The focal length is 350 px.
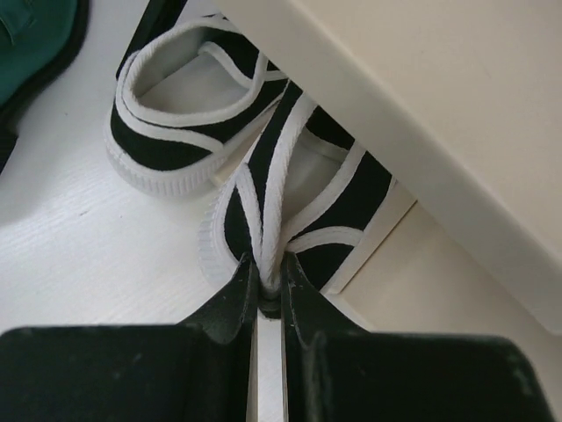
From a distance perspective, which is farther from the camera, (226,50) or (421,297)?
(421,297)

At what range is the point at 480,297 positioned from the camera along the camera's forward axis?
289 millimetres

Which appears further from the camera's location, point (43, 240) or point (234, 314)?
point (43, 240)

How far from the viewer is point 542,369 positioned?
0.289 m

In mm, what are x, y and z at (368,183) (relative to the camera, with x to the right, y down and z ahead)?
(40, -14, 157)

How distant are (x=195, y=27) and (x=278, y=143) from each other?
12.6 cm

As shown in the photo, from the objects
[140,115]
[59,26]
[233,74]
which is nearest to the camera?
[140,115]

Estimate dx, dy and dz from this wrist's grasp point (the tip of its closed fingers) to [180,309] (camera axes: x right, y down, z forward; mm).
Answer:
(-75, 55, 121)

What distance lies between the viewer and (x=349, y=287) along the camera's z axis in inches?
10.64

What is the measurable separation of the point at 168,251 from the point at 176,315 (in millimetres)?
51

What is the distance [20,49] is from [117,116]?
0.126 metres

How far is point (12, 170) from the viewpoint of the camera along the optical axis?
0.266 metres

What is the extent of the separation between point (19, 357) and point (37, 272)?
0.914 ft

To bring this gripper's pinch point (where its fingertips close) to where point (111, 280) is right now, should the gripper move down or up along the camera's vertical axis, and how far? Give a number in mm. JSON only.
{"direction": "down", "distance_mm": 32}

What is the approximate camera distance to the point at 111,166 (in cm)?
27.9

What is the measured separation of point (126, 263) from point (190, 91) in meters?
0.140

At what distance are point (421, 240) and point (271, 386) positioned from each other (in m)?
0.213

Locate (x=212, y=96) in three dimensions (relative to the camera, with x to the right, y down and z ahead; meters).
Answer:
(-0.051, -0.089, 0.258)

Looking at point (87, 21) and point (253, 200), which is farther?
point (87, 21)

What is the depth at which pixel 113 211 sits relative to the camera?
0.899 ft

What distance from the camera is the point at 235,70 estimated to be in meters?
0.215

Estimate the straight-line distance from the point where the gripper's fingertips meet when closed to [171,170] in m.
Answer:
0.103

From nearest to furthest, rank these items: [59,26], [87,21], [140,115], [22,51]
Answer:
[140,115]
[22,51]
[59,26]
[87,21]

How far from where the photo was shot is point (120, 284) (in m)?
0.266

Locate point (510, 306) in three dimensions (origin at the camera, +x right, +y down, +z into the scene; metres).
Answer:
(0.198, 0.079, 0.293)

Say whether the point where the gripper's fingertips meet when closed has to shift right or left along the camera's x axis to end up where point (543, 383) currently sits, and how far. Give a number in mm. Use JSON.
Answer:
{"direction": "right", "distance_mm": 225}

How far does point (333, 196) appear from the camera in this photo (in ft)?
0.492
